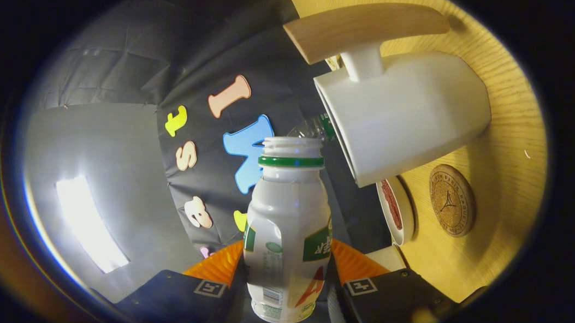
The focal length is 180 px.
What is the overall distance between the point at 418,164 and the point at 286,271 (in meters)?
0.096

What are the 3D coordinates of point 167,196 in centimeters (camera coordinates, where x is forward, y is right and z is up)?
(113.4, -92.1, -29.7)

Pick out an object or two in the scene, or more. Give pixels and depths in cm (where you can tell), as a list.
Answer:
- wooden tabletop (508, 127)
- small dish (398, 211)
- bottle (288, 236): 8.5 cm
- coaster (451, 199)
- cup (404, 116): 5.8 cm

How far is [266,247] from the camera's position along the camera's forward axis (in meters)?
0.088

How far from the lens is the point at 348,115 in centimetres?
6.3

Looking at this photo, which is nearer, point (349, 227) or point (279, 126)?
point (349, 227)

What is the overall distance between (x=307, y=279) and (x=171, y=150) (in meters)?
1.350

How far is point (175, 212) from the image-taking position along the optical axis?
1121mm

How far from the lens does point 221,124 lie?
36.57 inches

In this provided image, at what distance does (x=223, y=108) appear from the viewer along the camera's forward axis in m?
0.920

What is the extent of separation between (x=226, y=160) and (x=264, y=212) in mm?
888

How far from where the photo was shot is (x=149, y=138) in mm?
1147

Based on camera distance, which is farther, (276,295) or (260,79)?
(260,79)

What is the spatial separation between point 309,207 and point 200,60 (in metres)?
1.141

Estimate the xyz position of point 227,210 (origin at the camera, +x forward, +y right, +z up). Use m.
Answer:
(0.922, -0.335, -0.313)

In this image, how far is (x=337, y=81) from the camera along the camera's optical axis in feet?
0.218

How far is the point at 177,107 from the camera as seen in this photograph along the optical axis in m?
1.054

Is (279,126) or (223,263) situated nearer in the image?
(223,263)
